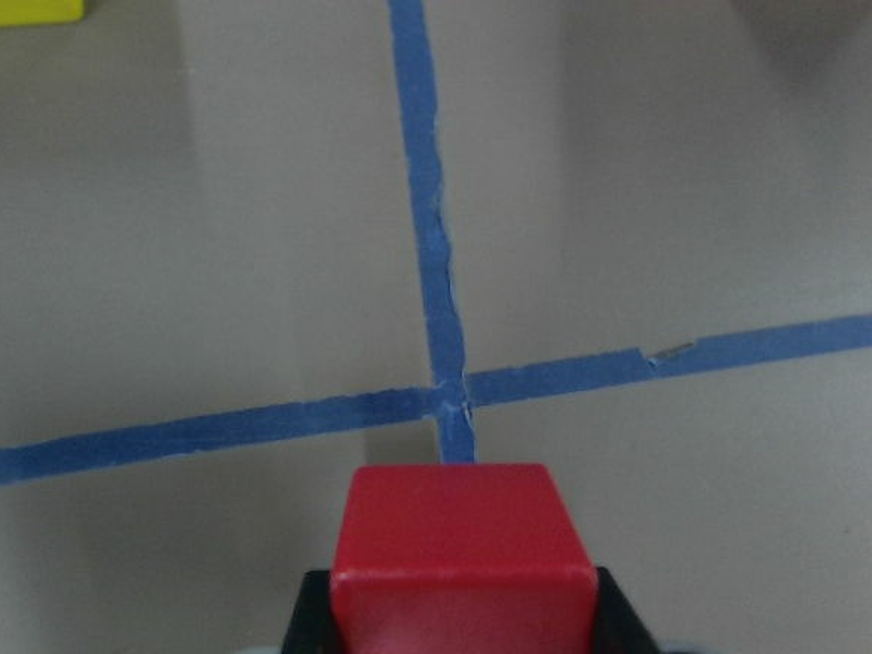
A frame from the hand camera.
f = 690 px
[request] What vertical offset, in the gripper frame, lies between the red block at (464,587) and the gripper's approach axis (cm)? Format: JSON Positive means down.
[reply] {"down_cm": -1.5}
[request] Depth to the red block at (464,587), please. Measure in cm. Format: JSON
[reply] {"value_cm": 13.6}
